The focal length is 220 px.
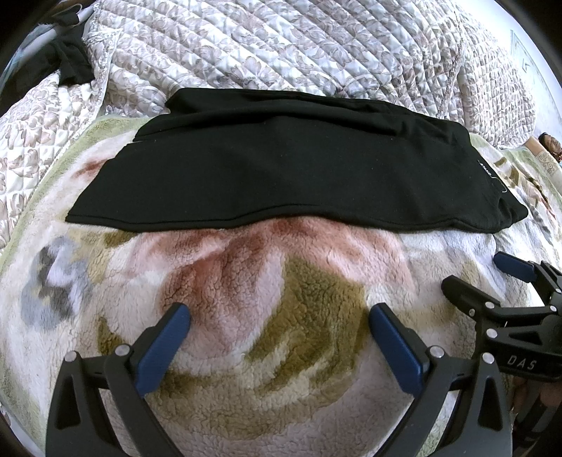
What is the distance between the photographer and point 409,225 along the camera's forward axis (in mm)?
141

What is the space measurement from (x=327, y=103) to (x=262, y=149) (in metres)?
0.236

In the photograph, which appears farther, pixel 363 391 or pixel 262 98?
pixel 262 98

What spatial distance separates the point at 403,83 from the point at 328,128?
0.298 metres

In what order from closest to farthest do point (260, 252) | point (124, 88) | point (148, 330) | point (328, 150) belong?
point (148, 330), point (260, 252), point (328, 150), point (124, 88)

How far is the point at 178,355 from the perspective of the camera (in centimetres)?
8.9

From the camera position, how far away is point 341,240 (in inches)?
4.98

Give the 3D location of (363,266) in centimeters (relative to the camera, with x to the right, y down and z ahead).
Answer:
(5.0, 1.5, 12.0)

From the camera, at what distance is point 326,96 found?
32.5 cm

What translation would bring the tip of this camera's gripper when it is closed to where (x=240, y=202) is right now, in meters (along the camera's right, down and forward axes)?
(-0.026, -0.062, 0.016)

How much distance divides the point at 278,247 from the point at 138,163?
184 mm

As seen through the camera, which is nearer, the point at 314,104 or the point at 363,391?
the point at 363,391

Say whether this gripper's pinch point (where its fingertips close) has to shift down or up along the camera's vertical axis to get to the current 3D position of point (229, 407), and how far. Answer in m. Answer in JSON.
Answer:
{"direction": "down", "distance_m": 0.040}

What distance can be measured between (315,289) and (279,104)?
0.254m

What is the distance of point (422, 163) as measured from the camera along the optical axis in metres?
0.211

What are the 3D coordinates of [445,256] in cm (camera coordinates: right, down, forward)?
(13.1, 1.2, 13.1)

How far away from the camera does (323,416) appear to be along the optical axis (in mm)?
71

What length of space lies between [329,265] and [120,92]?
18.28 inches

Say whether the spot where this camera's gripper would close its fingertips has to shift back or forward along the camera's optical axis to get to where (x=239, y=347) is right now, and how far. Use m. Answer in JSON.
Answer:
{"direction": "back", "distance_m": 0.036}

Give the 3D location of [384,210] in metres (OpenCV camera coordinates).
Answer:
(0.079, -0.023, 0.145)

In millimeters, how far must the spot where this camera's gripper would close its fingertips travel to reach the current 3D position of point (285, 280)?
26

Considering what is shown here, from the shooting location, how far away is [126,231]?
0.465ft

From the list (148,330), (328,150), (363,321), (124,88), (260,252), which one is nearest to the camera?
(148,330)

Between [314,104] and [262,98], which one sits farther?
[262,98]

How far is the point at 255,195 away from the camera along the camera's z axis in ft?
0.478

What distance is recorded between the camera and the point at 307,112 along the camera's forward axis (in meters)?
0.246
